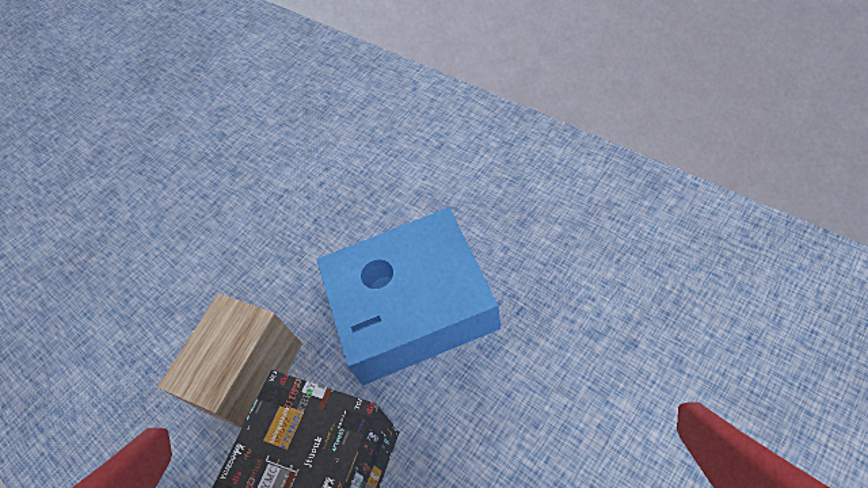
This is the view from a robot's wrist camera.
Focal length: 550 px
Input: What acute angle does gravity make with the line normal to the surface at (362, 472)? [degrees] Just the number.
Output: 90
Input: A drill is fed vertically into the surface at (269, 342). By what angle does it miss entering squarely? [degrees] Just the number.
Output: 90
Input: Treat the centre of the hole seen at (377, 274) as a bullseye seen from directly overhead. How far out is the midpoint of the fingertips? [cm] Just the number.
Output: 18
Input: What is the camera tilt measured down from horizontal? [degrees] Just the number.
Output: 57
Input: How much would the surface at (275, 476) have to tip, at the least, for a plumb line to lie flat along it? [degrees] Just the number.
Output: 90
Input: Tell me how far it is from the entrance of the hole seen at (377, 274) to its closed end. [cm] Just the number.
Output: 3
